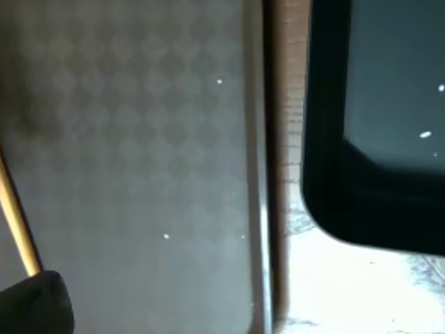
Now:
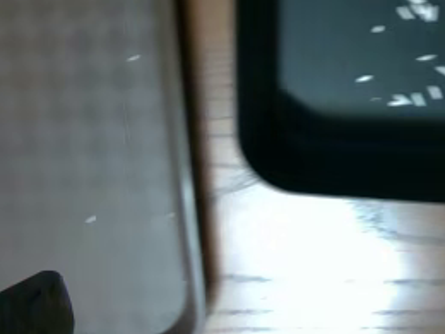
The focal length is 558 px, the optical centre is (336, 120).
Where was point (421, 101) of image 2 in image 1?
out of view
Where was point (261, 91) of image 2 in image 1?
[325, 142]
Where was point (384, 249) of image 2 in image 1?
[433, 302]
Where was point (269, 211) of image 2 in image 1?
[325, 259]
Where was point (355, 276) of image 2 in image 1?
[404, 327]
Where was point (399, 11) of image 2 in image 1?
out of view
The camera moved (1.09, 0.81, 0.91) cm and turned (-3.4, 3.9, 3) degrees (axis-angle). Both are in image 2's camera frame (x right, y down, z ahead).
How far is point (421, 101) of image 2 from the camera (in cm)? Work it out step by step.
Same point in image 1: out of view, so can't triangulate
Depth by eye ~ 25.3 cm
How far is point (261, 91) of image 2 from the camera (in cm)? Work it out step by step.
Same point in image 1: (325, 142)
Lens distortion: small
With the camera's turn undone = (325, 142) rotated by (3.4, -3.9, -3) degrees = (287, 110)
Disparity in x = 287 - 261 = 26 px
Pixels from centre = 287 - 336 = -49 px
Depth = (focal length * move right - pixels from centre * move ahead) / disparity = (558 * 1.09 - (-49) * 0.91) / 26 = (608.22 - (-44.59)) / 26 = 652.81 / 26 = 25.1 cm
